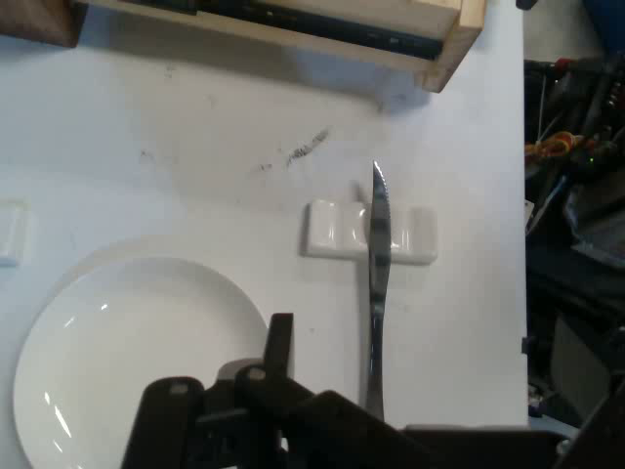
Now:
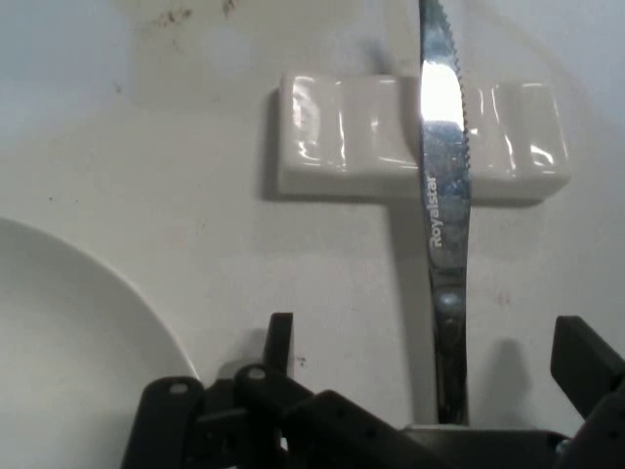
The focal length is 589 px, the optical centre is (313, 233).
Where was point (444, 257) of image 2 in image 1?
[378, 287]
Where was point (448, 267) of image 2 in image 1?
[379, 292]
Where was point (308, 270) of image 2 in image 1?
[317, 289]
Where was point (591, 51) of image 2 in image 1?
[466, 189]
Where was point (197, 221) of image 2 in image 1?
[269, 264]
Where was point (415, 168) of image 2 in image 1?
[367, 247]
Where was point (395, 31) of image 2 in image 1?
[367, 176]
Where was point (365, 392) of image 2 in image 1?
[338, 345]
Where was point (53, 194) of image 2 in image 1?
[208, 248]
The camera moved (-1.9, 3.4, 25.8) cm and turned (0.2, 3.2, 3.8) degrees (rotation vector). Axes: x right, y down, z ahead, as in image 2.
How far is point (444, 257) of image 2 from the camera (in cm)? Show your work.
Same point in image 1: (378, 287)
Lens distortion: small
Corrected for the turn = (378, 287) rotated by (-0.2, -3.2, -3.8) degrees = (348, 285)
Parallax in x = 348 − 444 = -96 px
Pixels from centre = 348 − 313 = 35 px
Depth = (focal length × move right − pixels from centre × move ahead) / parallax = (589 × (-1.9) − 35 × 25.8) / (-96) = (-1119.1 − 903) / (-96) = -2022.1 / (-96) = 21.1 cm
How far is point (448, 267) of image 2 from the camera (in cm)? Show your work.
Same point in image 1: (379, 292)
Lens distortion: small
Corrected for the turn = (379, 292) rotated by (-0.2, -3.2, -3.8) degrees = (350, 290)
Parallax in x = 350 − 448 = -98 px
Pixels from centre = 350 − 313 = 37 px
Depth = (focal length × move right − pixels from centre × move ahead) / parallax = (589 × (-1.9) − 37 × 25.8) / (-98) = (-1119.1 − 954.6) / (-98) = -2073.7 / (-98) = 21.2 cm
